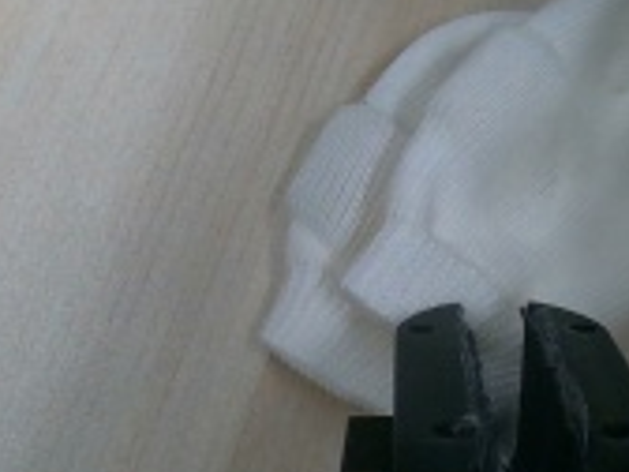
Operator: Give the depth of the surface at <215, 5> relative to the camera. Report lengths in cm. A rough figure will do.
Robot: 14
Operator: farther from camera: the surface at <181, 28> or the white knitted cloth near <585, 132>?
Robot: surface at <181, 28>
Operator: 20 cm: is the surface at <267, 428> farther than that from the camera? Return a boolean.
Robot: false
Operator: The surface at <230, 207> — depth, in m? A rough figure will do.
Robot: 0.13
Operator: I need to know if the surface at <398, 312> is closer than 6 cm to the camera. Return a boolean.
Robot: false
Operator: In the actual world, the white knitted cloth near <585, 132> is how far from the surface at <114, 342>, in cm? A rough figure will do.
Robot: 7
